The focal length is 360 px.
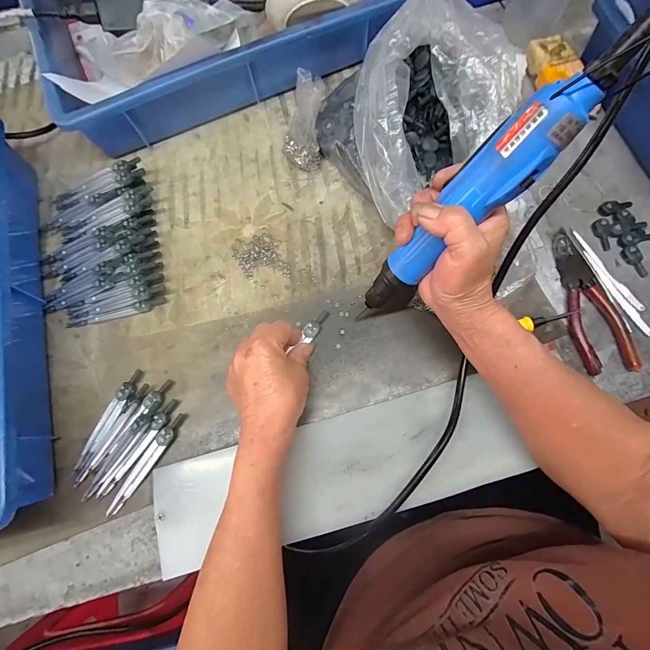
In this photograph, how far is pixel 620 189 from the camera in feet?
1.327

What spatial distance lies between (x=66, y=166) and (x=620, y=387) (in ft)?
2.187

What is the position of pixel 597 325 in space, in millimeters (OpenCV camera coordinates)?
(272, 1, 362)

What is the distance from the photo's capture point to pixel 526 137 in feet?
0.713

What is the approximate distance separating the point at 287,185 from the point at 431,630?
0.435m

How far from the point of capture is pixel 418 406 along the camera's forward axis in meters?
0.343

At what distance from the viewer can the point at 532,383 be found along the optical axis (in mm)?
277

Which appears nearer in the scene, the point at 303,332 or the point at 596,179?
the point at 303,332

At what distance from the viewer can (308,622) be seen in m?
0.367

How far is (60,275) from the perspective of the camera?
0.410m

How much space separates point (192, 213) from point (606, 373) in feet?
1.543

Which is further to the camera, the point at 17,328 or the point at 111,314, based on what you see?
the point at 111,314

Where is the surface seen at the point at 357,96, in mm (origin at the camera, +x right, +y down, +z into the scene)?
(34, -239, 381)

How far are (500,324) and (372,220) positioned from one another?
0.199m

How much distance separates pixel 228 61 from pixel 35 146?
285 millimetres

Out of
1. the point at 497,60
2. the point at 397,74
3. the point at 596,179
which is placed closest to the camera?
the point at 497,60

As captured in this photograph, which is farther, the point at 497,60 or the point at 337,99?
the point at 337,99

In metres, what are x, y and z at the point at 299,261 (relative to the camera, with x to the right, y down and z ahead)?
(-0.029, -0.071, 0.407)

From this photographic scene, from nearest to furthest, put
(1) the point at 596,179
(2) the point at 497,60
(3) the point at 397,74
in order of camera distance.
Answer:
(2) the point at 497,60
(3) the point at 397,74
(1) the point at 596,179

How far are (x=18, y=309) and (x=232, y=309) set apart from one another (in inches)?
8.00

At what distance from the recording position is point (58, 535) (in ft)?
1.112

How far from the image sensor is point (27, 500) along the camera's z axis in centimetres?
30.5

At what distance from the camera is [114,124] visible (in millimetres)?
409
